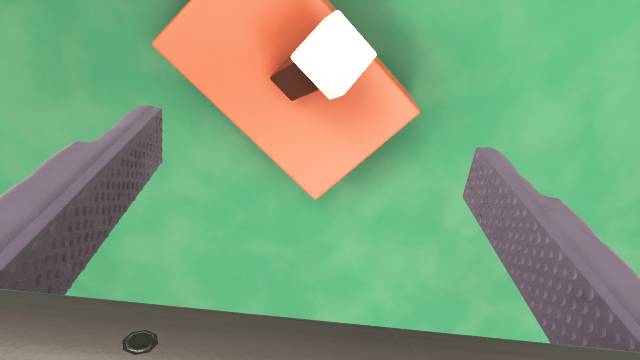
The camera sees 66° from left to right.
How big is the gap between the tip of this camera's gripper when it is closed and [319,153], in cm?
10.8

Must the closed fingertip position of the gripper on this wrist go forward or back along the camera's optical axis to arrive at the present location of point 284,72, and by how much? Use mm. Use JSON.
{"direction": "forward", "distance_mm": 62}

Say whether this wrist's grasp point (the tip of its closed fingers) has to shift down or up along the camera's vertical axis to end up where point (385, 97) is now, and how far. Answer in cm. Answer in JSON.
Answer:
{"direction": "up", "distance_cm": 3.9}

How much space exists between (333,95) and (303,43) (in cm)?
2.9

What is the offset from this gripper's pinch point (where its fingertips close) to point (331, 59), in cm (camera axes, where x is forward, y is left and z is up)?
(2.6, -0.6, 4.6)

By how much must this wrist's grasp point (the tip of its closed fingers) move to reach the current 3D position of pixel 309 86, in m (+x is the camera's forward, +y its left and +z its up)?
(0.056, 0.005, 0.039)

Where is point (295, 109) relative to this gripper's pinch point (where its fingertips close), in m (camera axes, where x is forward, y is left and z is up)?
(0.095, 0.014, 0.032)

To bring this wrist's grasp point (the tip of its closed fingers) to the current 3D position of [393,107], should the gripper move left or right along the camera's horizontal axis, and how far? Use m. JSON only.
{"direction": "right", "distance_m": 0.046}

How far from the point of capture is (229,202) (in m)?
0.380

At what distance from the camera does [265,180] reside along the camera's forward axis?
1.223 ft

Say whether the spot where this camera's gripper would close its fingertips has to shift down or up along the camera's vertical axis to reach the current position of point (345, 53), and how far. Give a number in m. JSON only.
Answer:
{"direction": "up", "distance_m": 0.050}

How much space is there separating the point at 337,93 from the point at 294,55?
0.027 meters

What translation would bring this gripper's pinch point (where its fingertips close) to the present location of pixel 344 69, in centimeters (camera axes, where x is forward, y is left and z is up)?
(2.9, -1.2, 4.2)

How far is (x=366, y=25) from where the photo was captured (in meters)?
0.326

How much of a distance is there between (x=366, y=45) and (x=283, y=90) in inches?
2.59

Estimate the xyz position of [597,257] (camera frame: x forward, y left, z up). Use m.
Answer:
(0.131, -0.073, -0.021)

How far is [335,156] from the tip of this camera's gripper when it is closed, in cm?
10.9

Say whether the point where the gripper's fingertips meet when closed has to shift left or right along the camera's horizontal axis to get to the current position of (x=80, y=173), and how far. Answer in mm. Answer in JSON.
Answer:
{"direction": "left", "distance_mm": 65}

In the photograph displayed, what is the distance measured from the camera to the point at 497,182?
181mm

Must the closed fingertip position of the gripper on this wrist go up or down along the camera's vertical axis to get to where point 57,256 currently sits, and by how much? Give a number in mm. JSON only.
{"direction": "down", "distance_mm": 29}
